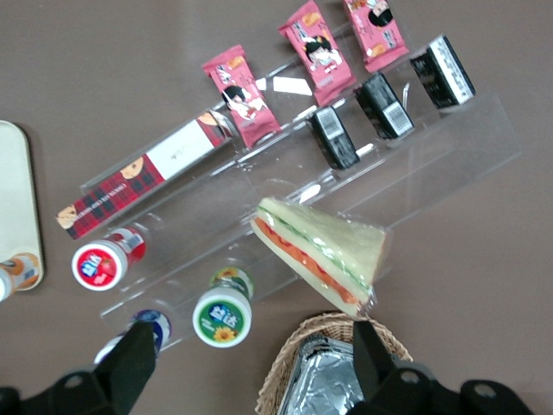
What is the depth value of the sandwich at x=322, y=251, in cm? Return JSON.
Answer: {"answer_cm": 32.7}
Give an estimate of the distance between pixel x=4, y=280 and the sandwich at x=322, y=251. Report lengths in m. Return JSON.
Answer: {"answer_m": 0.452}
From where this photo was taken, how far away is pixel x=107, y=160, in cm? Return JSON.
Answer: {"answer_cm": 53.7}
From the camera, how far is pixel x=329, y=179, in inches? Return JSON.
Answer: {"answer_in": 21.1}
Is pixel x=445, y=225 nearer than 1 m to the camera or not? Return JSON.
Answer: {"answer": true}
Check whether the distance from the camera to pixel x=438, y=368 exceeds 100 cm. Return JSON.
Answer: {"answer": false}
